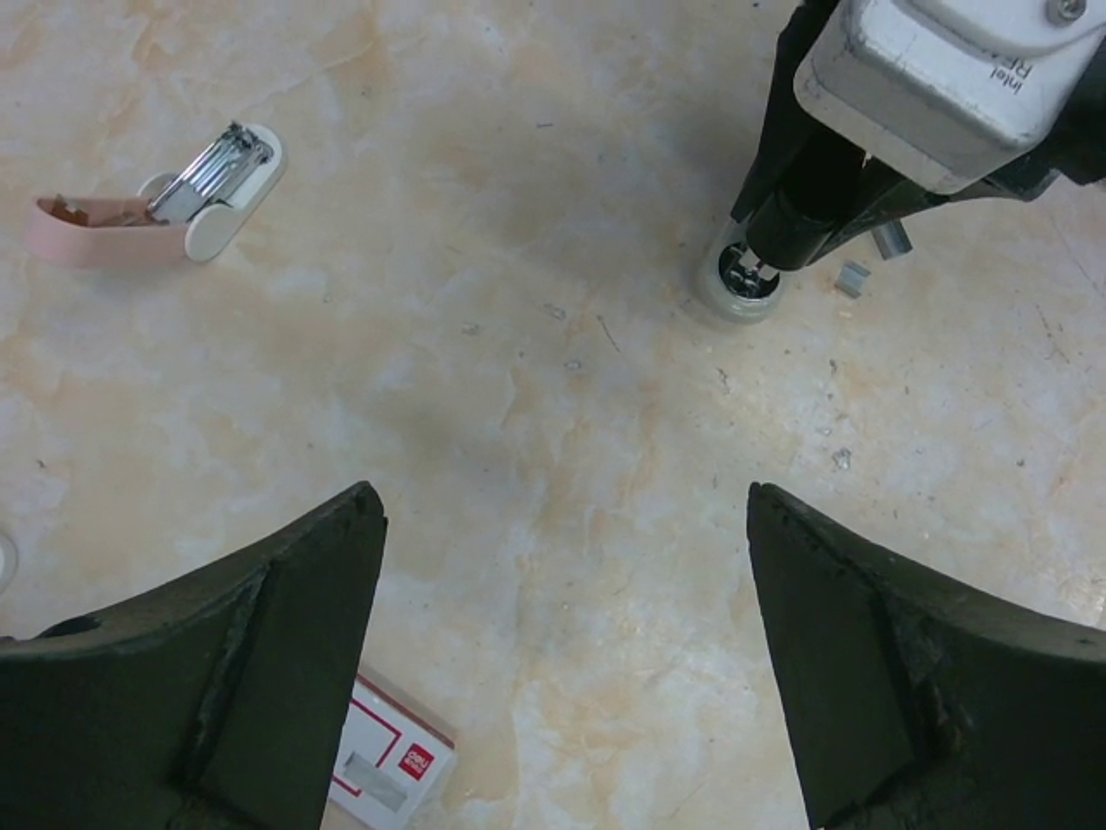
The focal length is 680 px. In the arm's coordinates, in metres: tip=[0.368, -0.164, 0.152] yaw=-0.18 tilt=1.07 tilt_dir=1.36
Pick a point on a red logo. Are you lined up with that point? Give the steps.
Red logo: at (417, 761)
Going straight down, the gripper lands at: (550, 527)
Error right in the image ≈ -0.050 m
Error up in the image ≈ -0.087 m
Image right, in the arm's axes = (cos(yaw), sin(yaw)) = (cos(-0.18), sin(-0.18)) = (0.984, -0.179)
Image up, in the arm's axes = (-sin(yaw), cos(yaw)) = (0.179, 0.984)
Move = error right × image right + error up × image up = -0.050 × (0.984, -0.179) + (-0.087) × (0.179, 0.984) = (-0.065, -0.077) m
New position = tip + move = (0.368, -0.164) + (-0.065, -0.077) = (0.303, -0.241) m
Length of the move = √((-0.065)² + (-0.077)²) = 0.101 m
Lined up (within 0.02 m)? 0.101 ≥ 0.02, so no
